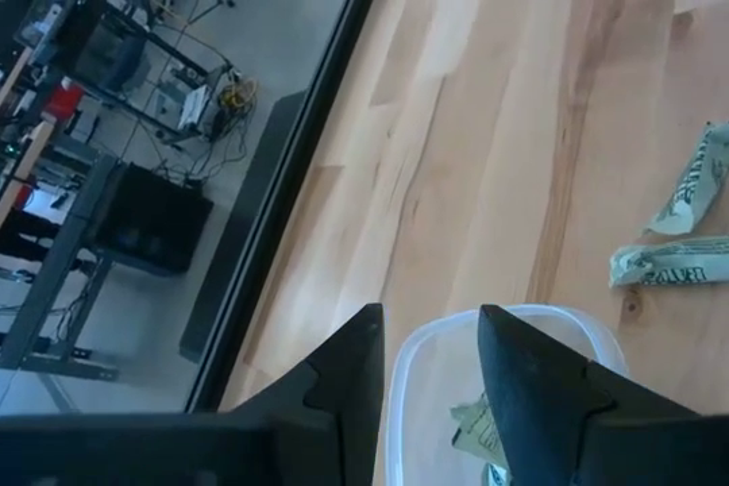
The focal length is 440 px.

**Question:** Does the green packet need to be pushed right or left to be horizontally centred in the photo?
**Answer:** left

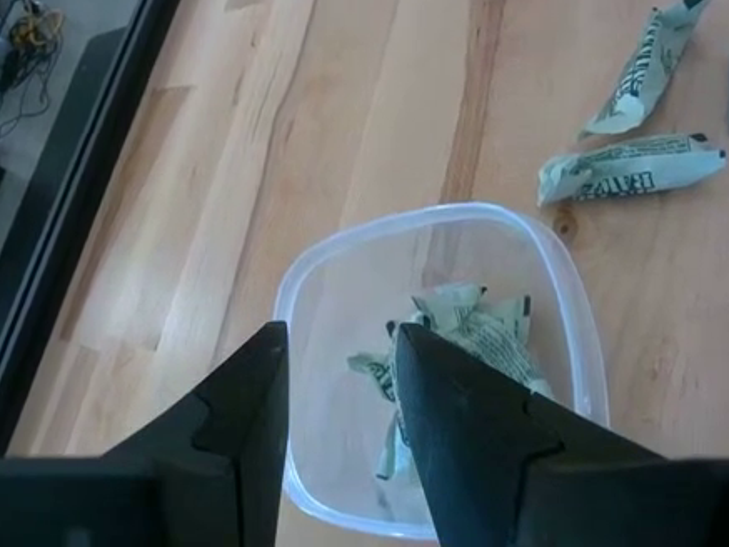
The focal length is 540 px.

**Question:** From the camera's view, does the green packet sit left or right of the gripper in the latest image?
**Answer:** right

